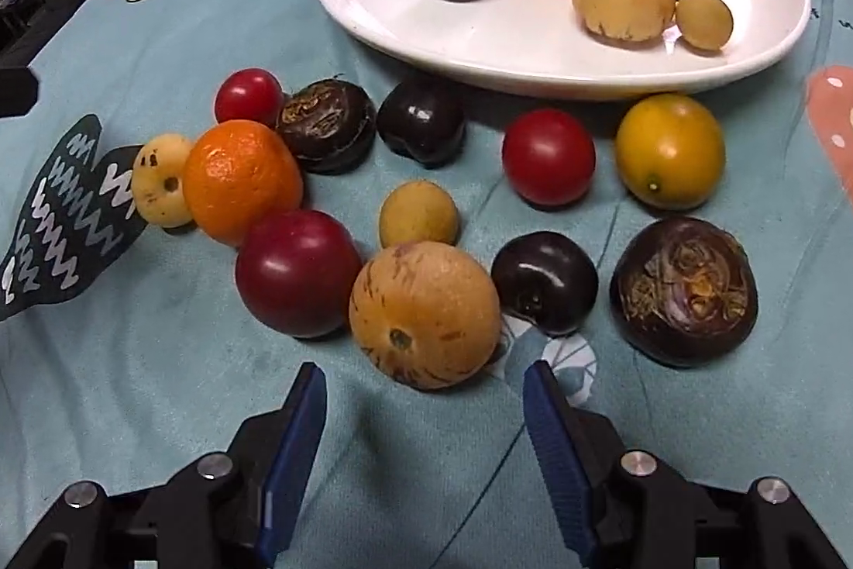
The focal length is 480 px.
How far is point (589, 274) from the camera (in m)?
0.129
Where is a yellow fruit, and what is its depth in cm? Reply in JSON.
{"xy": [669, 150], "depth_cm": 12.7}
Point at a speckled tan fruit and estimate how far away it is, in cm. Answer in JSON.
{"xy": [425, 315], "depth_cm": 11.5}
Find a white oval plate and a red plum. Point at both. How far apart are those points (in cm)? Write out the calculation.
White oval plate: pixel (404, 11), depth ≈ 21.1 cm
Red plum: pixel (299, 272), depth ≈ 13.0 cm
Offset in the image plane ≈ 12.5 cm
Depth offset = 21.1 - 13.0 = 8.1 cm
Straight-line distance = √(offset in the image plane² + depth offset²) = √(12.5² + 8.1²) = 14.9 cm
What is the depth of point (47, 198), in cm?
22.0
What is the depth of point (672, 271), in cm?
11.7
